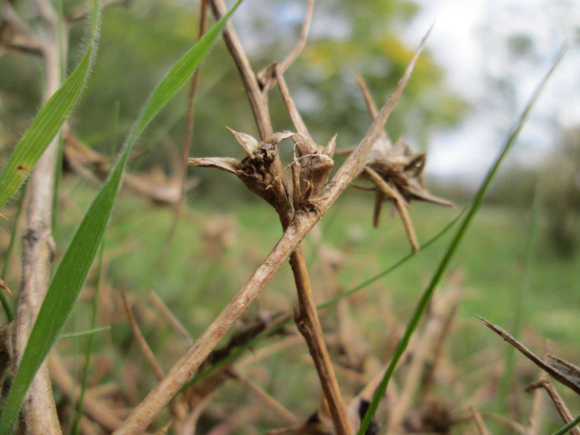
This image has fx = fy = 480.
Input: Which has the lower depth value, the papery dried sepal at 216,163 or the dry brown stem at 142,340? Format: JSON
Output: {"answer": "papery dried sepal"}
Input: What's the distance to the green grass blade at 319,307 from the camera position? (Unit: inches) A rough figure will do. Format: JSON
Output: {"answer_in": 3}
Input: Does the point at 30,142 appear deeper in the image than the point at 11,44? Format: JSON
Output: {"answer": false}
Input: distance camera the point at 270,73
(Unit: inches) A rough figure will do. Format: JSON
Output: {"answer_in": 3}
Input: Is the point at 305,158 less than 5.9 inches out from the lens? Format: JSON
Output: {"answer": true}
